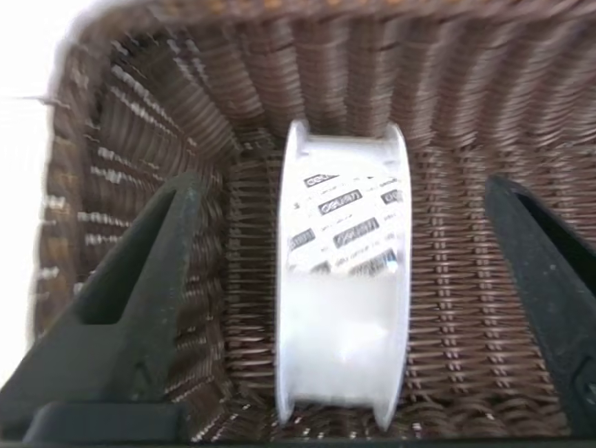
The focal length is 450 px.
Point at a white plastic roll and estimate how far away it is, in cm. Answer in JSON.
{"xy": [343, 275], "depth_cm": 12.7}
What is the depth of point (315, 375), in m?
0.13
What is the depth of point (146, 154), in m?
0.18
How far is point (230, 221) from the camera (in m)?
0.24
